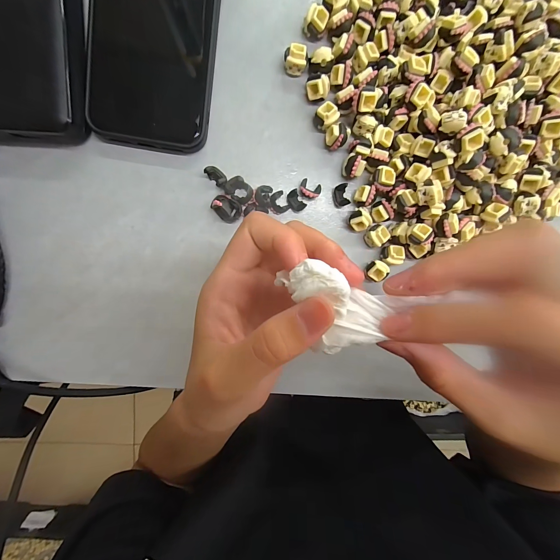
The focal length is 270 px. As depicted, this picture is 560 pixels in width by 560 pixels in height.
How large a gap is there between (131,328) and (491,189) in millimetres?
279

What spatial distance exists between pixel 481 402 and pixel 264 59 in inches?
9.45

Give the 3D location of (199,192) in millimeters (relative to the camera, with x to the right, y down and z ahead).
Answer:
(-59, -64, 198)

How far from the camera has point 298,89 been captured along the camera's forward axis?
0.197 m

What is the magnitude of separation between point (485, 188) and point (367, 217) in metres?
0.083

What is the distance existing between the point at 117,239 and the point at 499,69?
294mm

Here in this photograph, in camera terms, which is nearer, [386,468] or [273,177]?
[273,177]

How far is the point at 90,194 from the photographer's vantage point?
194mm

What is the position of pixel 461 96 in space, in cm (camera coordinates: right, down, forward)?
(12.1, -12.4, 18.4)

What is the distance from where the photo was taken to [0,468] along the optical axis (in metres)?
1.154

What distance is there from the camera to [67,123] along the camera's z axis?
0.549ft

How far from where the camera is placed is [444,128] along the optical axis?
0.581ft

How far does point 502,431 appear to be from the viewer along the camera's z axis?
4.42 inches

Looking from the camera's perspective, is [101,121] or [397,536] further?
[397,536]

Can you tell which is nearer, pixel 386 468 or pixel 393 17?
pixel 393 17

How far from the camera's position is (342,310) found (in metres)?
0.111

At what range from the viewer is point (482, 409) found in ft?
0.368

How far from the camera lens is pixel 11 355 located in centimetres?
20.0

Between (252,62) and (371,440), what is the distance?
332 millimetres

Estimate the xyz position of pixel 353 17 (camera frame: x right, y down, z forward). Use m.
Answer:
(0.050, -0.179, 0.185)

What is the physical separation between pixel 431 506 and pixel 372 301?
0.705 feet

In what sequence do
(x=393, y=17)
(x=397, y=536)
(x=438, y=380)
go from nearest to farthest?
1. (x=438, y=380)
2. (x=393, y=17)
3. (x=397, y=536)

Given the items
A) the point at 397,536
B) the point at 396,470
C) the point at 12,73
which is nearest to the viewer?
the point at 12,73
